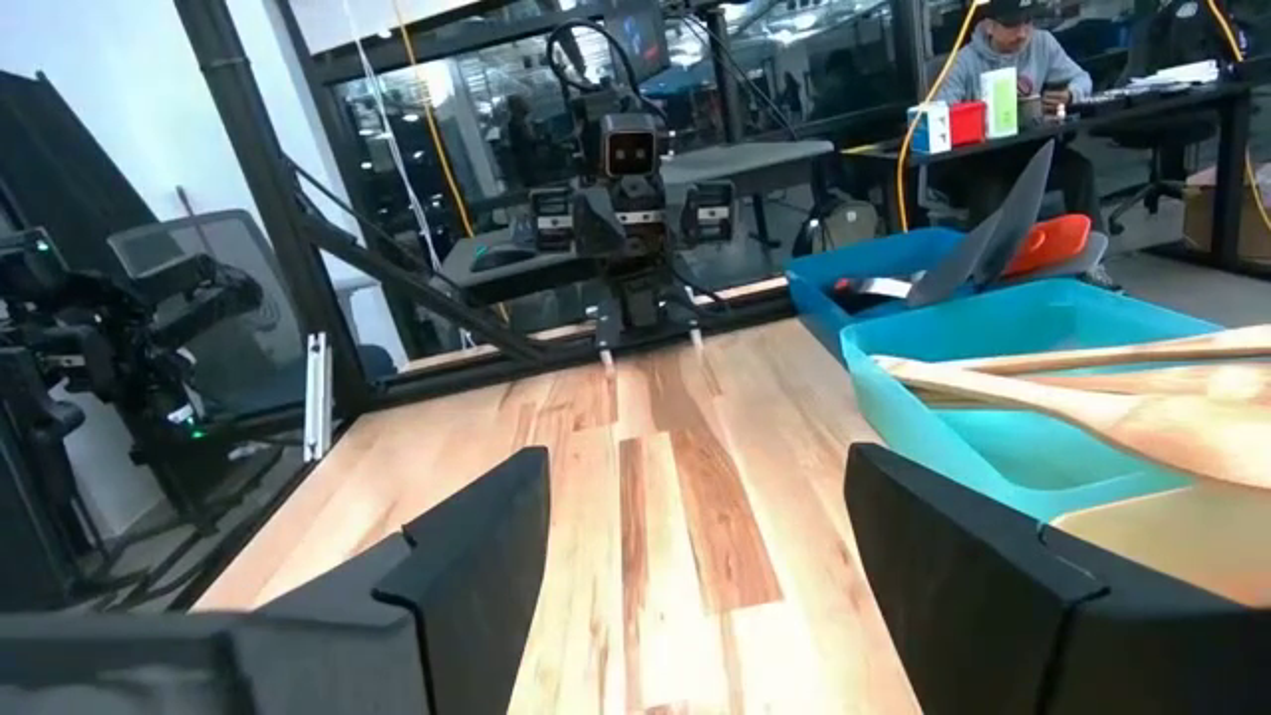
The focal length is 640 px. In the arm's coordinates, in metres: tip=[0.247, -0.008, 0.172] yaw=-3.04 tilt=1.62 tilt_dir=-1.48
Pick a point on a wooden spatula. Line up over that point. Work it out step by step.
Wooden spatula: at (1202, 435)
Where the gripper would land: below the picture
Offset right in the picture ≈ 0.199 m
Offset up in the picture ≈ 0.144 m
Picture right, in the arm's axes = (cos(yaw), sin(yaw)) = (cos(-3.04), sin(-3.04)) = (-0.995, -0.101)
Picture up, in the arm's axes = (-sin(yaw), cos(yaw)) = (0.101, -0.995)
Move = offset right × picture right + offset up × picture up = 0.199 × (-0.995, -0.101) + 0.144 × (0.101, -0.995) = (-0.183, -0.163) m
Goal = tip + move = (0.247, -0.008) + (-0.183, -0.163) = (0.064, -0.171) m
Length of the move = √((-0.183)² + (-0.163)²) = 0.245 m
Already lined up (within 0.02 m)? 0.245 ≥ 0.02, so no
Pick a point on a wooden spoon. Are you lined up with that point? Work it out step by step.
Wooden spoon: at (1220, 380)
Where the gripper would land: below the picture
Offset right in the picture ≈ 0.247 m
Offset up in the picture ≈ 0.194 m
Picture right, in the arm's axes = (cos(yaw), sin(yaw)) = (cos(-3.04), sin(-3.04)) = (-0.995, -0.101)
Picture up, in the arm's axes = (-sin(yaw), cos(yaw)) = (0.101, -0.995)
Move = offset right × picture right + offset up × picture up = 0.247 × (-0.995, -0.101) + 0.194 × (0.101, -0.995) = (-0.226, -0.218) m
Goal = tip + move = (0.247, -0.008) + (-0.226, -0.218) = (0.021, -0.226) m
Length of the move = √((-0.226)² + (-0.218)²) = 0.314 m
Lined up (within 0.02 m)? 0.314 ≥ 0.02, so no
